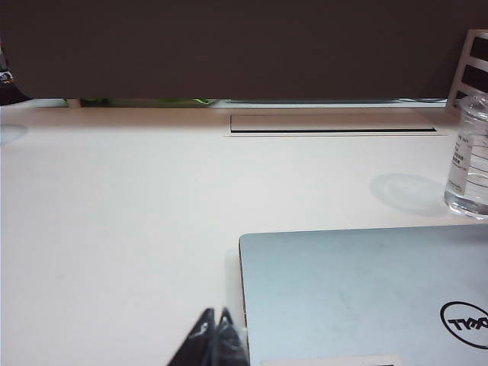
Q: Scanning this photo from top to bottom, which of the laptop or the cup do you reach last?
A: the laptop
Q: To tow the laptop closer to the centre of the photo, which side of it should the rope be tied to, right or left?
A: left
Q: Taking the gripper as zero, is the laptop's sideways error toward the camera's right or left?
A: right
